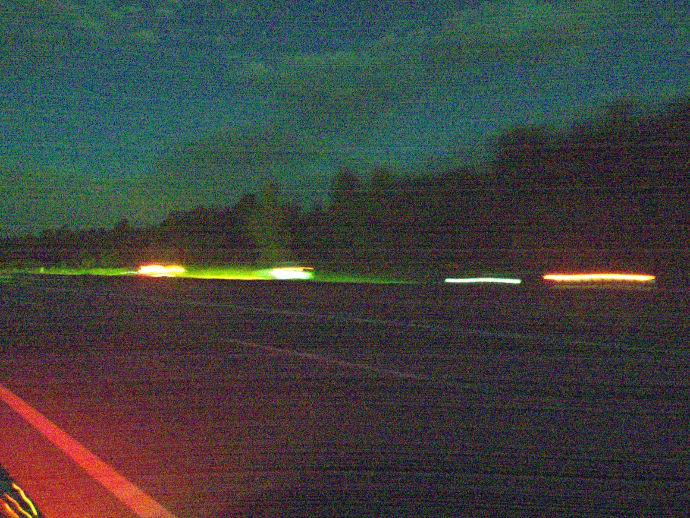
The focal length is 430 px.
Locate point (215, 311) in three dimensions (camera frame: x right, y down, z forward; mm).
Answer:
(-4057, 1595, 13412)

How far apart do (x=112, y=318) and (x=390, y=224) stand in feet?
101

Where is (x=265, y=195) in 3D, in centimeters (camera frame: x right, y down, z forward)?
(-917, -712, 4960)

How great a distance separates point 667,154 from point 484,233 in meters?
13.8

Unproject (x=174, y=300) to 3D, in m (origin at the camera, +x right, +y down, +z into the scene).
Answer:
(-7.13, 1.68, 17.76)

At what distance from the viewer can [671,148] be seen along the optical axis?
24.7 metres

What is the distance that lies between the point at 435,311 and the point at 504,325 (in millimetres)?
1750

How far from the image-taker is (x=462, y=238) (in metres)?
33.8

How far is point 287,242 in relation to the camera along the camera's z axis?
52.9 m

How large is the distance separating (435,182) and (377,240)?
7485mm

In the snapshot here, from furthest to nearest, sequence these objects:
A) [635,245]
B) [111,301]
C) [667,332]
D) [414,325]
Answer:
[635,245] → [111,301] → [414,325] → [667,332]

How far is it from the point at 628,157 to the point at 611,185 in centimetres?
569

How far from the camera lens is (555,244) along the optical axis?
2966 cm

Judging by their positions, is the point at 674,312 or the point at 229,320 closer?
the point at 674,312

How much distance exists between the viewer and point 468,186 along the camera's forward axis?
111 feet

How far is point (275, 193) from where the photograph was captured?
49859 mm

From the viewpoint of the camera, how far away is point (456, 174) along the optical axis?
117ft

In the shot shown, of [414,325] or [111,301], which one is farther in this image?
[111,301]

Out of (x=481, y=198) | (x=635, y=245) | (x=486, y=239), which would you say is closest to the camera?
(x=635, y=245)

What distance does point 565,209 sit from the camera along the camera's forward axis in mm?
28222

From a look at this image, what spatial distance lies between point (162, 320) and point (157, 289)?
9564 millimetres

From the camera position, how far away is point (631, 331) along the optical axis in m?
8.07

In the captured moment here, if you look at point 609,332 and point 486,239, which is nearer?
point 609,332
